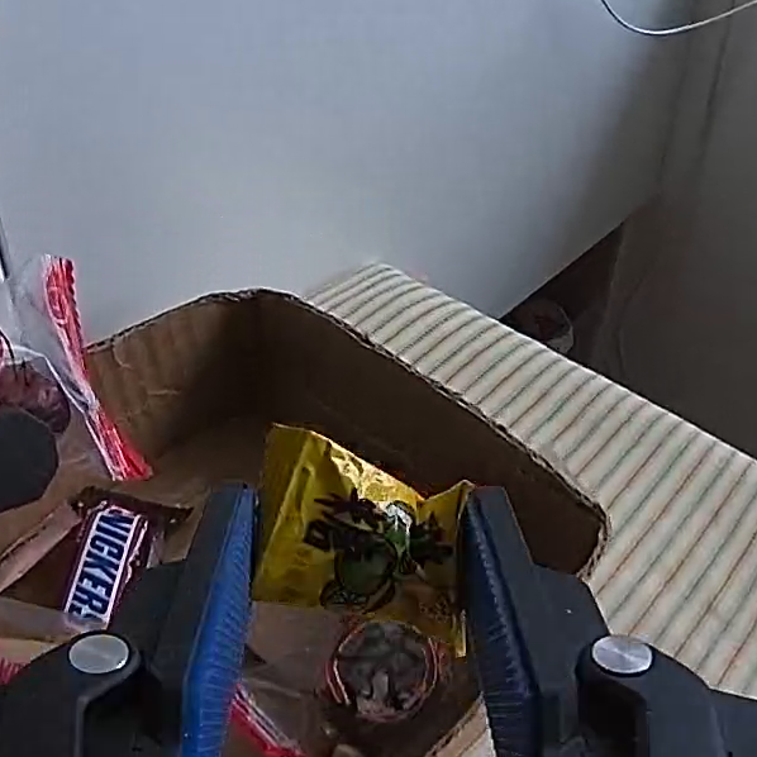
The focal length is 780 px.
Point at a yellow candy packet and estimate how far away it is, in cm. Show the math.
Location: (347, 539)
Edge pixels: (346, 611), (385, 473)
Size in the image = sqrt((385 - 346)^2 + (611 - 473)^2) = 143 px
Actual size: about 2.2 cm
Depth = focal length * actual size / size in the image = 780 * 2.2 / 143 = 12.0 cm
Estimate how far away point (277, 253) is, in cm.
36.6
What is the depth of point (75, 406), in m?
0.147
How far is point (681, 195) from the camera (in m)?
0.709
